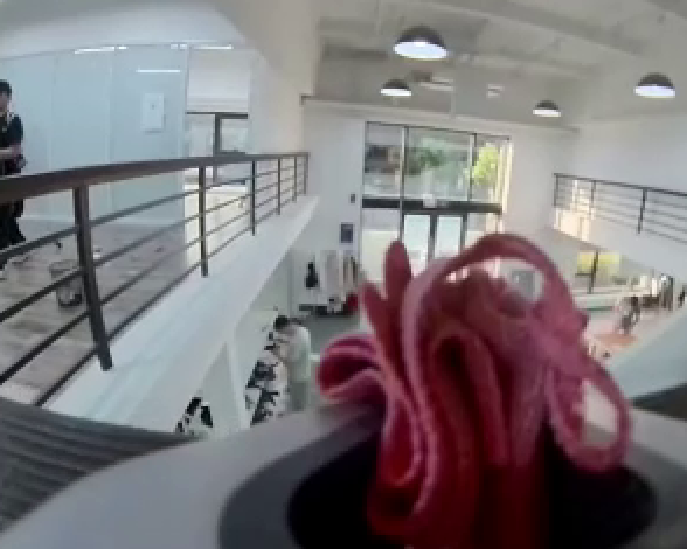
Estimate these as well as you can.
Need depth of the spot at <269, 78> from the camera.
It's about 438.2 centimeters away.
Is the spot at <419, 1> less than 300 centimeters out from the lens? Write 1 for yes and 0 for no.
0
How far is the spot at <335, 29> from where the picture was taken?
That's 543.3 centimeters.
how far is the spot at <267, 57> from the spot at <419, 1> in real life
Straight line: 222.3 centimeters.
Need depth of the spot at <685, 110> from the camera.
It's roughly 308.3 centimeters from the lens.
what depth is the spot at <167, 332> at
Maybe 195.6 centimeters.
